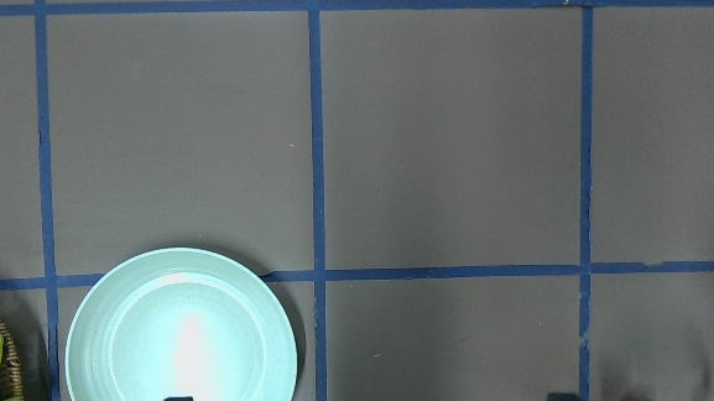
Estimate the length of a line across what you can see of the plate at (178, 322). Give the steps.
Real size ≈ 19.6 cm
Edges: (68, 339), (295, 378)
Size in pixels = √((295 − 68)² + (378 − 339)²) = 230 px
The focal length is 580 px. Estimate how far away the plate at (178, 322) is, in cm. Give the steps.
Distance = focal length × real size / size in pixels = 580 × 19.6 / 230 = 49.4 cm
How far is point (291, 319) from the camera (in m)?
0.518
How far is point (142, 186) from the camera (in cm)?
50.9
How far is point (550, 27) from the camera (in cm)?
50.9
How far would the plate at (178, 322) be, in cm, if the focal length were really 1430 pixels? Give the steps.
Distance = focal length × real size / size in pixels = 1430 × 19.6 / 230 = 121.9 cm
